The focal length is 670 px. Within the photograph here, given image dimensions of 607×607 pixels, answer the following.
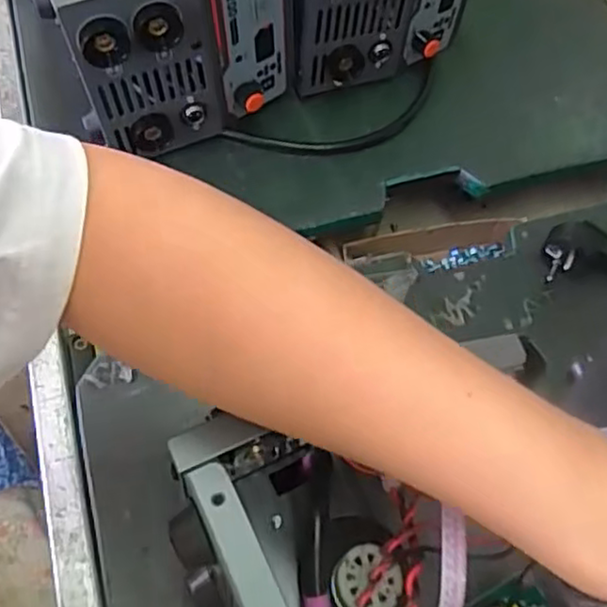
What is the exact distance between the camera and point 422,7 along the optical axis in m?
0.547

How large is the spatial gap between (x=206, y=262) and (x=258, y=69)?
0.343m

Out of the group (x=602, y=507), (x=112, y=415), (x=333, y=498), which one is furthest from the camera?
(x=112, y=415)

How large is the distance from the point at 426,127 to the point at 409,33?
82 mm

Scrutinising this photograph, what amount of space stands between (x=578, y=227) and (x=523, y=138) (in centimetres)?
11.9

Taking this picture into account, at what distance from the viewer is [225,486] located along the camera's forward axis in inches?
10.40

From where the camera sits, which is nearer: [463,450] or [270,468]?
[463,450]

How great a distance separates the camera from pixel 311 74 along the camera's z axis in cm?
55.8

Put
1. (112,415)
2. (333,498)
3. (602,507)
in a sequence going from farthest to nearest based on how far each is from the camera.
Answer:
(112,415)
(333,498)
(602,507)

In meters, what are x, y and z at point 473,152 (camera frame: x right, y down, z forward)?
(0.145, -0.130, 0.562)

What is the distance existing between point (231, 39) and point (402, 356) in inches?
14.01

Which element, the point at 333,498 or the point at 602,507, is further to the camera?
the point at 333,498

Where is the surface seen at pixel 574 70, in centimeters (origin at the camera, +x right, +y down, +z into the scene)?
(25.6, -22.2, 61.9)

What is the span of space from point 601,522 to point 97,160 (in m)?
0.209

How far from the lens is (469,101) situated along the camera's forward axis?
594 millimetres

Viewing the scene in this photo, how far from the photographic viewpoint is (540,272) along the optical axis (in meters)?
0.511

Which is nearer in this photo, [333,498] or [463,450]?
[463,450]

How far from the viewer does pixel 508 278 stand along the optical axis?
50.7 cm

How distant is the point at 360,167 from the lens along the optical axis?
0.549m

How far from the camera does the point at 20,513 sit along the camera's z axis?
1.653 ft

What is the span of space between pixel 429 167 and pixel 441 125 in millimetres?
49

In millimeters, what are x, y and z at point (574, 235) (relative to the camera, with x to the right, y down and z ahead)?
(199, -52, 493)

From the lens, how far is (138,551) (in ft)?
1.313
